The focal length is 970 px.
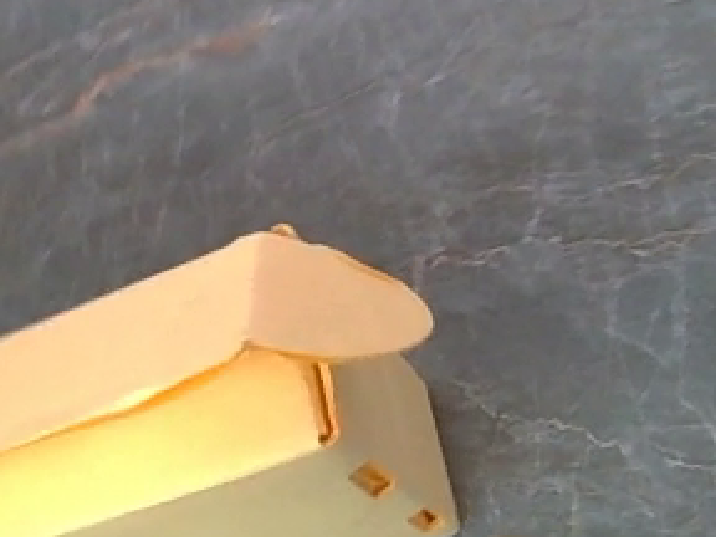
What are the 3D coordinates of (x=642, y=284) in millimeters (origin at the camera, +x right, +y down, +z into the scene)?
(72, 4, 255)

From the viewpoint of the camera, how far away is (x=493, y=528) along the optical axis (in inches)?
9.74

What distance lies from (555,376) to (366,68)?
119 millimetres

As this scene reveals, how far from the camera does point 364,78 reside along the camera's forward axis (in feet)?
1.027

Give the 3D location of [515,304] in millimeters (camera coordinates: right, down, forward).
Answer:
(42, 9, 266)

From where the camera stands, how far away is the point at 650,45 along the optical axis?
278mm

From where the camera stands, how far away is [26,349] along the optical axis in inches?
6.75

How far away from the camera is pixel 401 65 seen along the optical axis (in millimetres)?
309

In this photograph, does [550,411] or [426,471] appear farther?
[550,411]

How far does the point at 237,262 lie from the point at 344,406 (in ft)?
0.100

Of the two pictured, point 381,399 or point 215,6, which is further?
point 215,6

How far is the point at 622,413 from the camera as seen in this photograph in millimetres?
246

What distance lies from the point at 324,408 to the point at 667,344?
0.120 meters

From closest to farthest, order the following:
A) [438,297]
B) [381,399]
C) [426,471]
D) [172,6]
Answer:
[381,399] → [426,471] → [438,297] → [172,6]

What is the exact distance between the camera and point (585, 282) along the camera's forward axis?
0.857 feet

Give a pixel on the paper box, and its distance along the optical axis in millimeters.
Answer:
(95,471), 162 millimeters

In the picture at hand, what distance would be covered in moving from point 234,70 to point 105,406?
0.676 ft

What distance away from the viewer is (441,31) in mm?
308
